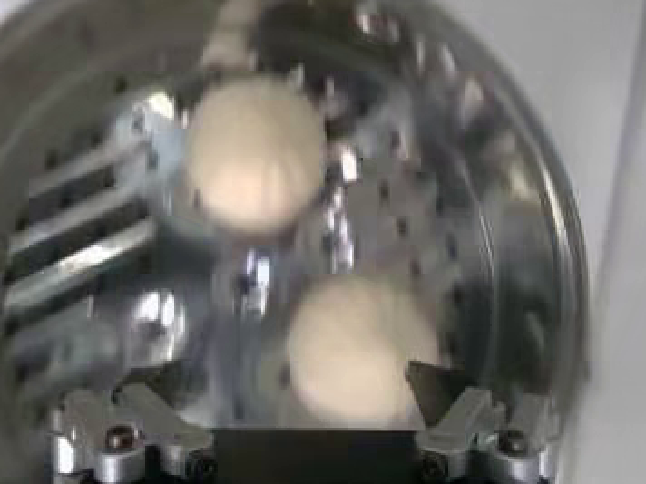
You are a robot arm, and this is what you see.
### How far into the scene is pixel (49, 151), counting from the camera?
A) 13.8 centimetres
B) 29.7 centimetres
B) 29.7 centimetres

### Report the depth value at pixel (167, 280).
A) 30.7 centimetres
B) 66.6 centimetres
A) 30.7 centimetres

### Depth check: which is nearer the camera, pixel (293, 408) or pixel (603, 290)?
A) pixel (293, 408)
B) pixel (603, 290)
A) pixel (293, 408)

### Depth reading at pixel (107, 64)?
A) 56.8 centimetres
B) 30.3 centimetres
B) 30.3 centimetres

